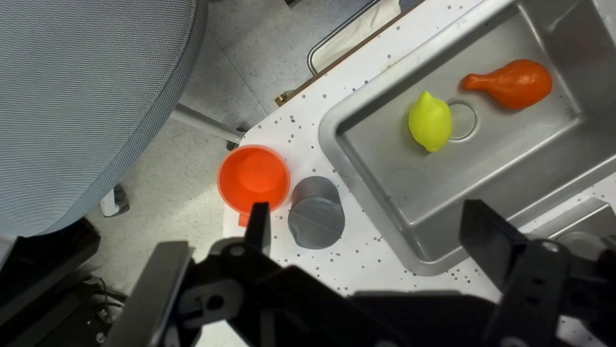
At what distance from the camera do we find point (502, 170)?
1.226ft

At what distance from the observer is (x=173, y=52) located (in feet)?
1.316

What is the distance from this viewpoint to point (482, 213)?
14.3 centimetres

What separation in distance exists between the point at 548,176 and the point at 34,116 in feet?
1.821

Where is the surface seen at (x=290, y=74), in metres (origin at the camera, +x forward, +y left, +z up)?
(0.824, 0.039, 0.232)

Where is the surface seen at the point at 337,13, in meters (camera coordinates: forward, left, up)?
(0.789, -0.067, 0.358)

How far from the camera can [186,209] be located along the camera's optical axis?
911 mm

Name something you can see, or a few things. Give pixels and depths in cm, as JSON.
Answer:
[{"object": "mug", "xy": [253, 178], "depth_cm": 31.9}, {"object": "sink", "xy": [370, 195], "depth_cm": 31.6}]

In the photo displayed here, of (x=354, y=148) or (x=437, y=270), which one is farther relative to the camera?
(x=354, y=148)

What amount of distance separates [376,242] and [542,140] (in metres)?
0.210

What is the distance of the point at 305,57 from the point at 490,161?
0.545 metres

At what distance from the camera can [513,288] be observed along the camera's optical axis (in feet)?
0.293

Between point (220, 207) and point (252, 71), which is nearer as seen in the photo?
point (252, 71)

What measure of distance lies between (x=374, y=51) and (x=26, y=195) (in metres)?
0.449

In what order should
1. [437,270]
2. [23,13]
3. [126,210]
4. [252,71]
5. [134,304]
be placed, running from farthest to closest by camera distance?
[126,210] → [252,71] → [23,13] → [437,270] → [134,304]

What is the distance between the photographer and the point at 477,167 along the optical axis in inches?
14.81

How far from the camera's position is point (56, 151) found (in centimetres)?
42.2

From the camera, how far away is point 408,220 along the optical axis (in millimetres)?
389
